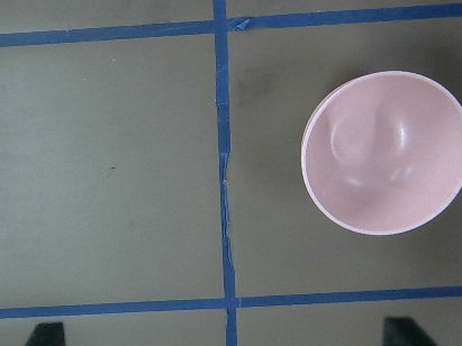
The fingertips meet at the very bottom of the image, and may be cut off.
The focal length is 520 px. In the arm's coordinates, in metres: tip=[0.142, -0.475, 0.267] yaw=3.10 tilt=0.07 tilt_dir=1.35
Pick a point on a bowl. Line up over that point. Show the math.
Bowl: pixel (388, 137)
Going straight down, the gripper lands at: (203, 157)
Gap right in the picture ≈ 0.145 m
Gap up in the picture ≈ 0.015 m
Picture right, in the arm's axes = (cos(yaw), sin(yaw)) = (cos(3.10), sin(3.10)) = (-0.999, 0.042)
Picture up, in the arm's axes = (-sin(yaw), cos(yaw)) = (-0.042, -0.999)
Move = gap right * picture right + gap up * picture up = 0.145 * (-0.999, 0.042) + 0.015 * (-0.042, -0.999) = (-0.145, -0.009) m
New position = tip + move = (0.142, -0.475) + (-0.145, -0.009) = (-0.003, -0.484) m
Length of the move = sqrt((-0.145)^2 + (-0.009)^2) = 0.145 m
Already lined up (within 0.02 m)? 0.145 >= 0.02, so no
